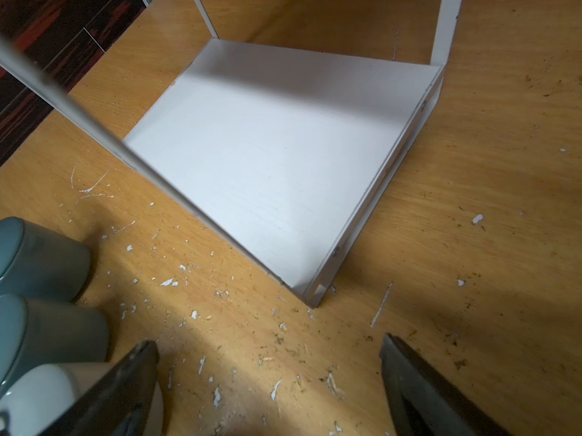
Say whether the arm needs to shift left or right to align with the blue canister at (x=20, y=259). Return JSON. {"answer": "left"}
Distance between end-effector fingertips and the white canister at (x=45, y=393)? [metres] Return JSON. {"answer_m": 0.135}
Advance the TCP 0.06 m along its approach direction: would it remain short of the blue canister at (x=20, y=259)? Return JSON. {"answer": true}
